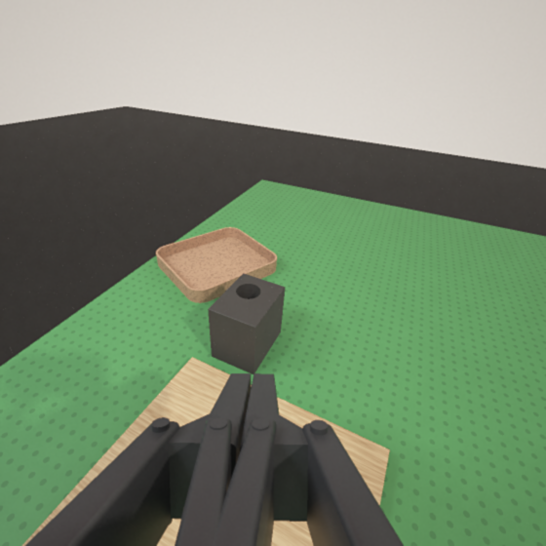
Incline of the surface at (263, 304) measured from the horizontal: 1°
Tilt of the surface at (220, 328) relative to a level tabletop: 90°
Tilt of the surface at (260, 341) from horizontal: 90°
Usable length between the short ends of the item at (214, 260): 0.13 m
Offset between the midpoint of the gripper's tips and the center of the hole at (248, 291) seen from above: 0.16 m
